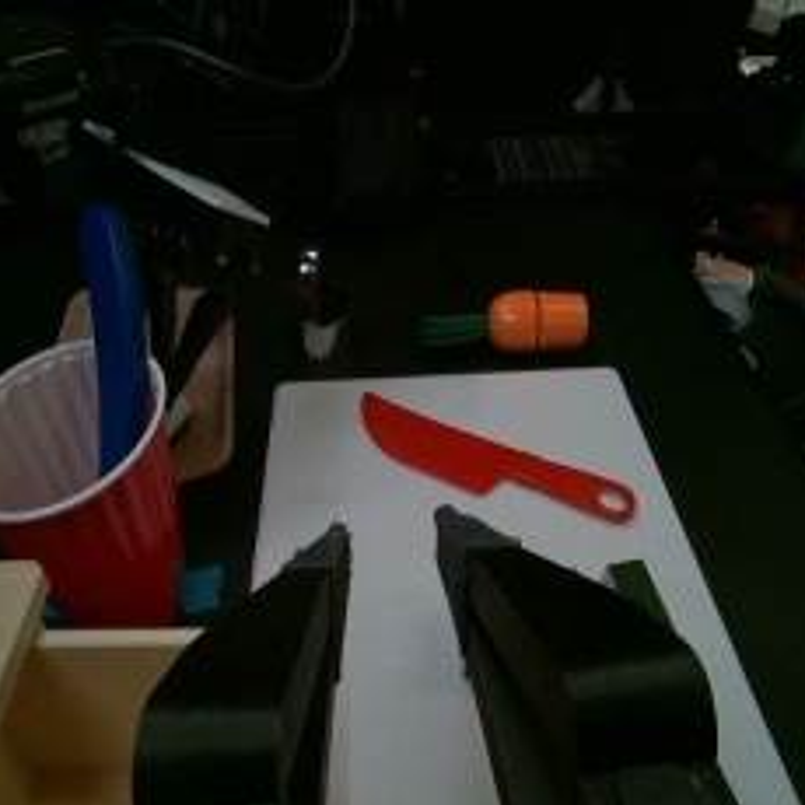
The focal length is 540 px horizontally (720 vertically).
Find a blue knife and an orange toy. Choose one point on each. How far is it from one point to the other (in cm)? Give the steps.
Blue knife: at (110, 334), depth ~ 25.1 cm
Orange toy: at (537, 320), depth ~ 39.3 cm
Gap across the image ~ 24.2 cm
Depth gap = 39.3 - 25.1 = 14.2 cm
Straight-line distance = sqrt(gap across the image**2 + depth gap**2) = sqrt(24.2**2 + 14.2**2) = 28.1 cm
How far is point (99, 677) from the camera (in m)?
0.203
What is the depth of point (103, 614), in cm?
25.4
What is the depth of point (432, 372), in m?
0.402
